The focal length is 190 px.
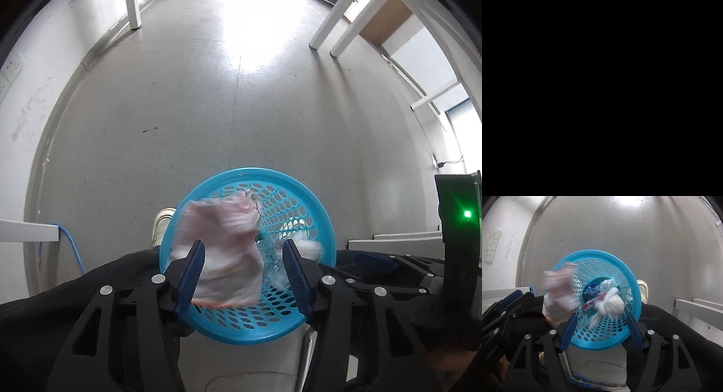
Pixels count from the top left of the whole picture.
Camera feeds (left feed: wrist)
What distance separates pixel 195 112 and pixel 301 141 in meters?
0.366

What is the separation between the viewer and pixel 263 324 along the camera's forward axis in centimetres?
25.8

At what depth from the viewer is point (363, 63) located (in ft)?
2.894

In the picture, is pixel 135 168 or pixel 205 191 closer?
pixel 205 191

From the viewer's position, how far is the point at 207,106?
54.2 centimetres

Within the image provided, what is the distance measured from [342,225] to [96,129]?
35.85 inches

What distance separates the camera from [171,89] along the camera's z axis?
1.726 feet

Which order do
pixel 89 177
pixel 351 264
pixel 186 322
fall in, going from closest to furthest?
1. pixel 186 322
2. pixel 351 264
3. pixel 89 177

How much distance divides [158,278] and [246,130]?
542 mm

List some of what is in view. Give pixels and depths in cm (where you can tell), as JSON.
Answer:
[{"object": "round blue perforated plastic basket", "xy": [299, 320], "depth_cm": 24.0}, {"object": "crumpled pale pink plastic bag", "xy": [226, 250]}]

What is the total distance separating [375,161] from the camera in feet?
2.219

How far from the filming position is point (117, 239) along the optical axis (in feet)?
1.371

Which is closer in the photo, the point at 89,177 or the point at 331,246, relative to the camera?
the point at 331,246

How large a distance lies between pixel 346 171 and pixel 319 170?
132mm

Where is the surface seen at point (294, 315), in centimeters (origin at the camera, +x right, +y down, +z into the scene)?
(8.4, 19.1, 25.7)

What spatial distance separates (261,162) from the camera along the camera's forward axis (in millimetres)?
547

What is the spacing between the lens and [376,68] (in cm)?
93.8

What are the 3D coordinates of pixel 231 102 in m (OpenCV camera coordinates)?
(-0.041, -0.328, 0.563)
